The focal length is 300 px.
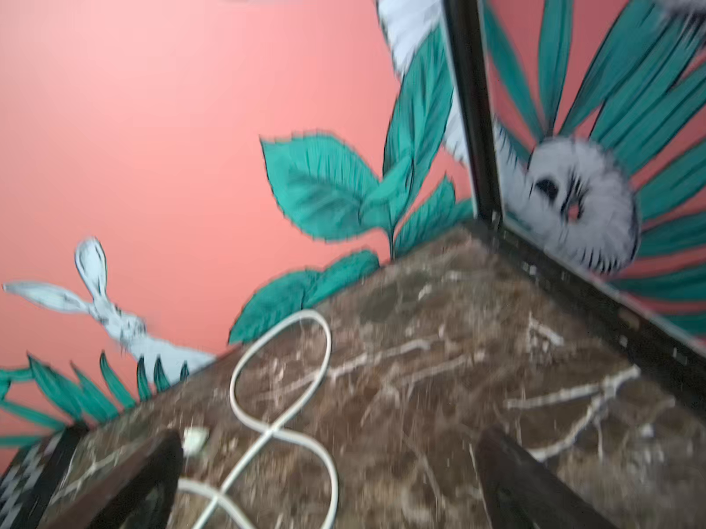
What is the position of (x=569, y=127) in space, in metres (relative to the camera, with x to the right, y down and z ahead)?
(0.236, -0.141, 0.354)

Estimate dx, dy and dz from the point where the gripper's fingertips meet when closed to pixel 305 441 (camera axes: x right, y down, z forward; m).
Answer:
(-0.053, 0.153, 0.267)

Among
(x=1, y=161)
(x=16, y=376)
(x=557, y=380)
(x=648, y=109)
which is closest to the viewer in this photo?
(x=648, y=109)

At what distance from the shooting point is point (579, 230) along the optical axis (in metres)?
0.409

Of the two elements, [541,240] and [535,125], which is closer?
[535,125]

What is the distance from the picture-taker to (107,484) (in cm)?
6.3

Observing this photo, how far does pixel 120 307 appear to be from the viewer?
48.0 cm

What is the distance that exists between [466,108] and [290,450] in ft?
1.697

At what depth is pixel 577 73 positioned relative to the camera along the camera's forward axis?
31.7 cm

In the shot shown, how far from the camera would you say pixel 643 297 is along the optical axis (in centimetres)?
36.0

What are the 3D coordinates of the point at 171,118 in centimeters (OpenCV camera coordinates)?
(-24.6, -18.3, 38.2)

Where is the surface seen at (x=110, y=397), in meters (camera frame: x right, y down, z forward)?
(-0.498, 0.254, 0.556)

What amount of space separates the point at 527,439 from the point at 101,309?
62.9 centimetres

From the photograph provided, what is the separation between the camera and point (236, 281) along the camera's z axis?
1.708 feet

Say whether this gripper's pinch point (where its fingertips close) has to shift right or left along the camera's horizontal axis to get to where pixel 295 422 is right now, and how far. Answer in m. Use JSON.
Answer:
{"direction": "left", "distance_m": 0.070}

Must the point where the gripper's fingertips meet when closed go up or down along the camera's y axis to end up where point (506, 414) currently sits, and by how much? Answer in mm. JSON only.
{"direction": "down", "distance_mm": 88}

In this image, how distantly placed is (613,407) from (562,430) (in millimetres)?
47

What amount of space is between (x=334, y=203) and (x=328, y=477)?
364 millimetres

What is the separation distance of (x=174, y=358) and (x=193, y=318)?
0.102 meters

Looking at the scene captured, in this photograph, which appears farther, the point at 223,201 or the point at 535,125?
the point at 223,201

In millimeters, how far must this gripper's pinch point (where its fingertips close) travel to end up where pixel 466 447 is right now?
267

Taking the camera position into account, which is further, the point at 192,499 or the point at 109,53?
the point at 192,499

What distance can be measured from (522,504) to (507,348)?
31.2cm

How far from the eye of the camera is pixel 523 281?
1.353 feet

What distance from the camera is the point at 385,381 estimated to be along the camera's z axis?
1.258ft

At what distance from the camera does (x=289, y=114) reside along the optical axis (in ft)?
1.382

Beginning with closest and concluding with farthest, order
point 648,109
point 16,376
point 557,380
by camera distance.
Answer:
point 648,109 → point 557,380 → point 16,376
